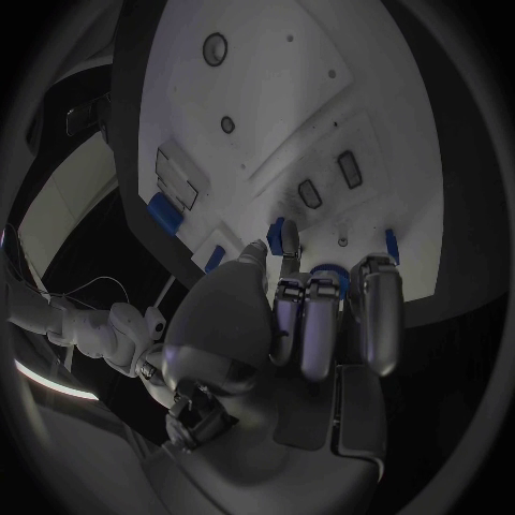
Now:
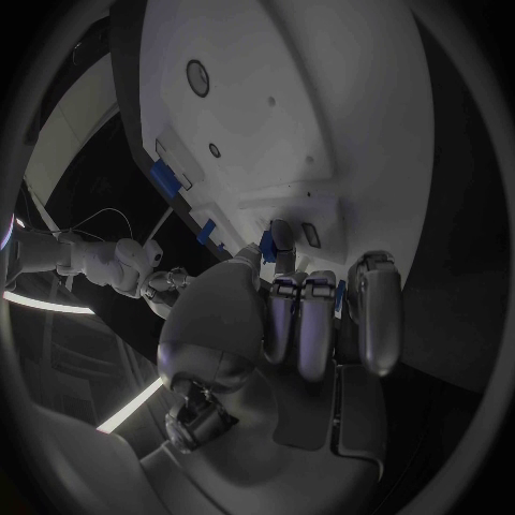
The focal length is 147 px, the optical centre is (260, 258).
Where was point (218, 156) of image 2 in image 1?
[231, 130]
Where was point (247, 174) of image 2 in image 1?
[268, 131]
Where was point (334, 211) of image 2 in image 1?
[365, 117]
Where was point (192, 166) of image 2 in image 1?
[197, 173]
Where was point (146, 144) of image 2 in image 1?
[142, 185]
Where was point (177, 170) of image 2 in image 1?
[179, 184]
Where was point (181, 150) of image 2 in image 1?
[184, 158]
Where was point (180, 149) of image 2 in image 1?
[183, 157]
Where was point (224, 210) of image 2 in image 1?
[235, 226]
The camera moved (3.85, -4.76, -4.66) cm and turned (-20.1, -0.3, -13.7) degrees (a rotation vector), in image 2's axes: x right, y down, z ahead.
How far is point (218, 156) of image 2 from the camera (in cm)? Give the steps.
In image 1: (231, 130)
Lens distortion: too large to triangulate
Depth ≈ 11.4 cm
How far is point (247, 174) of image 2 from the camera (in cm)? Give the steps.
In image 1: (268, 131)
Lens distortion: too large to triangulate
Depth ≈ 11.0 cm
